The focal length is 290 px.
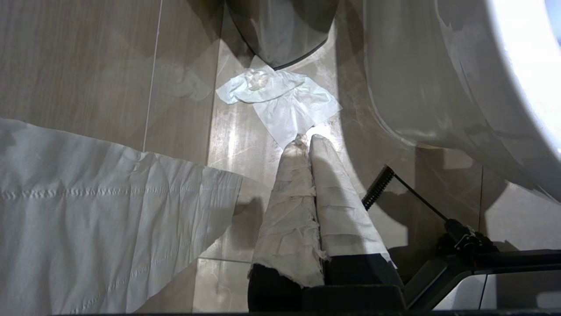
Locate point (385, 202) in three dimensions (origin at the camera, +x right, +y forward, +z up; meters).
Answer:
(0.242, 0.650, -0.091)

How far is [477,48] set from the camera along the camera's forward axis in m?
0.241

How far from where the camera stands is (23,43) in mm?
197

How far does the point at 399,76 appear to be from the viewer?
0.544 meters

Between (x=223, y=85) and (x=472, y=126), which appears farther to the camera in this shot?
(x=223, y=85)

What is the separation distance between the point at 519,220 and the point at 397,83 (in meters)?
0.442

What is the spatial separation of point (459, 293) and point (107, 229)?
431 mm

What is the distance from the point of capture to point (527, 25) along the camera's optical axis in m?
0.218

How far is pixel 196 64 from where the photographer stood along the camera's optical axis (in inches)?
21.04

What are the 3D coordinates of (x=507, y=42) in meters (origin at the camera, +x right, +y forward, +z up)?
(0.176, 0.217, 0.092)

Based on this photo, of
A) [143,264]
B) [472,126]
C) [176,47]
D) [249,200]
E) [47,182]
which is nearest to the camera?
[47,182]

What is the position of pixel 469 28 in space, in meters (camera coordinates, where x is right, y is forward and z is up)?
(0.164, 0.245, 0.116)

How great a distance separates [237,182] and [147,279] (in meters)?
0.345

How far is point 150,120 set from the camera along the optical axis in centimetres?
38.5

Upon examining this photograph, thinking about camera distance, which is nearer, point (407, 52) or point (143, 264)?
point (143, 264)

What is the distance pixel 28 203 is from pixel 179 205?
0.150m

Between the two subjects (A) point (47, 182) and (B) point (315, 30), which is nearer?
(A) point (47, 182)

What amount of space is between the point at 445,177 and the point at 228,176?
20.03 inches

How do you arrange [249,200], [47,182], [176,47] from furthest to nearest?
[249,200] > [176,47] > [47,182]

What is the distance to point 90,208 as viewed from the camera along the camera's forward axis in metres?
0.133

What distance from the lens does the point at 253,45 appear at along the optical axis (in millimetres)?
591

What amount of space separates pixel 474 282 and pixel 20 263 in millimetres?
469

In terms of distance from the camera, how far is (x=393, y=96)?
1.930ft
